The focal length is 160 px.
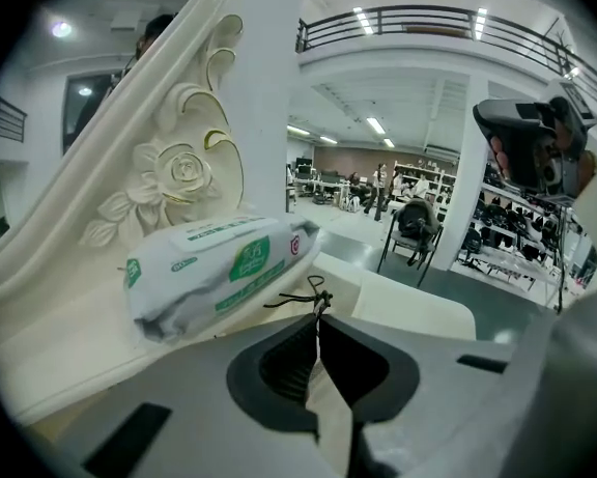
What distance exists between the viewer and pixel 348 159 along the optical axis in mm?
4187

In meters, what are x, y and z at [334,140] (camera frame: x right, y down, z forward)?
(0.965, -2.805, 3.906)

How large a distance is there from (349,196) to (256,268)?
4.931m

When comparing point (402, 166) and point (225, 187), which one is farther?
point (402, 166)

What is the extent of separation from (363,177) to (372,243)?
2658 mm

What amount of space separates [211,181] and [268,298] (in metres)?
0.153

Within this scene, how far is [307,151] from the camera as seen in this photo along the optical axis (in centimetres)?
425.4

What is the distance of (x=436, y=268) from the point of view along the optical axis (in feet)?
5.010

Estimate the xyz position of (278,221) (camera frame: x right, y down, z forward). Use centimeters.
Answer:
(-2.0, -1.7, 15.2)

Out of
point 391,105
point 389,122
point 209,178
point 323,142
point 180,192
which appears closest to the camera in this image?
point 180,192

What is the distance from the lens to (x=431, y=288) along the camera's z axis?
3.993 ft

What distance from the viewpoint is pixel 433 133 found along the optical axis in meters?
2.558

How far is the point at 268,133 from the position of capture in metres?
0.270

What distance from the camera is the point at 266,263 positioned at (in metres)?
0.120

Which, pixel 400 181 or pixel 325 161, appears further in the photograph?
pixel 325 161

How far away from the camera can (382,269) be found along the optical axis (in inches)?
62.05

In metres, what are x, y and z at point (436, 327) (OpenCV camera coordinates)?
(0.216, 0.142, 0.172)

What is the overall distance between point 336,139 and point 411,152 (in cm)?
230.1

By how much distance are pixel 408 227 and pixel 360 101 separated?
9.919 feet

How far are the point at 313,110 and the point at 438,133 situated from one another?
3105mm

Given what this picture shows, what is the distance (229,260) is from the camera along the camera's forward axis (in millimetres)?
96

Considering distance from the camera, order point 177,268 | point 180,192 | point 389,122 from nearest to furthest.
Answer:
point 177,268 < point 180,192 < point 389,122

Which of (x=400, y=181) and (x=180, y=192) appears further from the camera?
(x=400, y=181)
